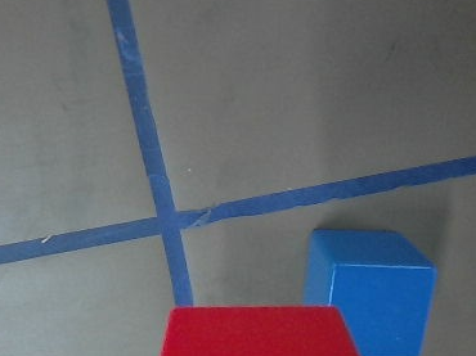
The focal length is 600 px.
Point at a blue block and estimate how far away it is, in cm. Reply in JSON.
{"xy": [369, 275], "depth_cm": 27.1}
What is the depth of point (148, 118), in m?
0.294
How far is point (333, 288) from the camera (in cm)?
27.3
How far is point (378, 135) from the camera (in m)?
0.301
